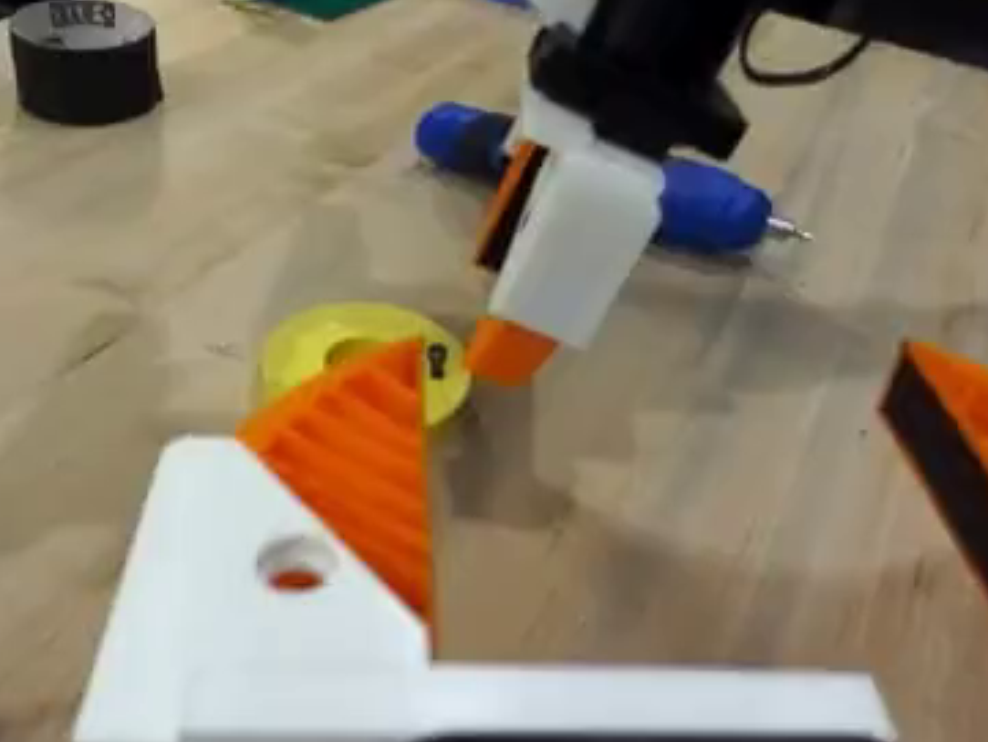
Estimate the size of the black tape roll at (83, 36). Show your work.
Physical size: about 8.0 cm
Edge pixels: (16, 68), (155, 54)
Size in the image = sqrt((155 - 16)^2 + (68 - 54)^2) = 140 px
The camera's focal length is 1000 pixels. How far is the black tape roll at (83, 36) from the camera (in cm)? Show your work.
Distance = focal length * physical size / size in the image = 1000 * 8.0 / 140 = 57.1 cm
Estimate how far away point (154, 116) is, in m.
0.623
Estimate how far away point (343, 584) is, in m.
0.133
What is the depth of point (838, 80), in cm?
80.9
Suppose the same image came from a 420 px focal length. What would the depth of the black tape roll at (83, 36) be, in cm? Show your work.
Distance = focal length * physical size / size in the image = 420 * 8.0 / 140 = 24.0 cm
